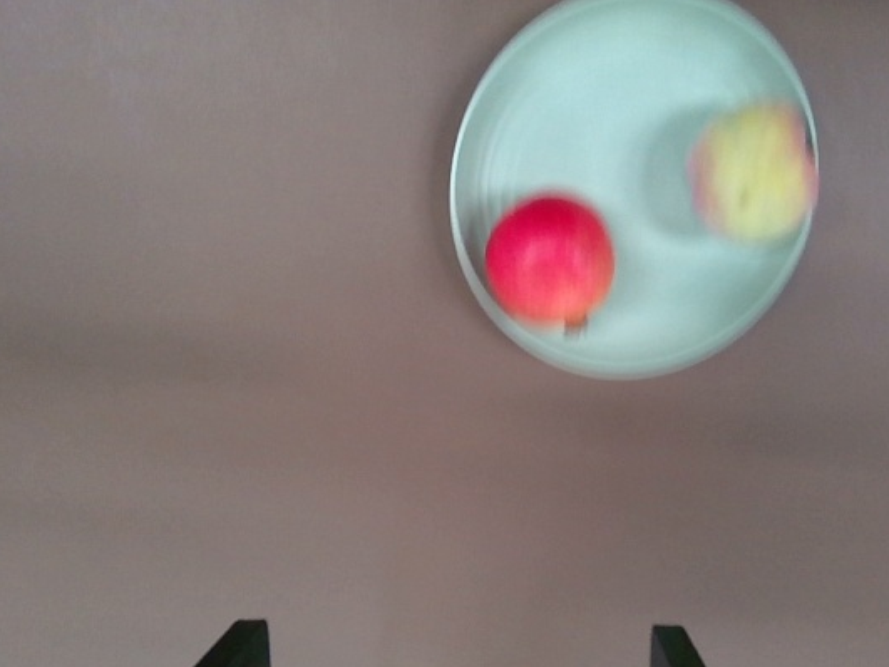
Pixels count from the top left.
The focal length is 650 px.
Picture the camera frozen in place: which way must the peach move to reach the horizontal centre of the image?
left
Quick one: in the image, is the fruit at (549, 262) down or up from the plate at (521, 101)?
down
Direction check: does moving the peach to the fruit at (549, 262) mean going left or right in the image?
left
Does the fruit at (549, 262) measure under 4 cm across? Write 1 for yes and 0 for no.
0
Measured from the camera's view, what's the offset of the plate at (521, 101) from the peach at (750, 168) in left/right, up/down and forward/back? Answer in centimetres.
left 12.8 cm, up 5.2 cm and forward 3.1 cm
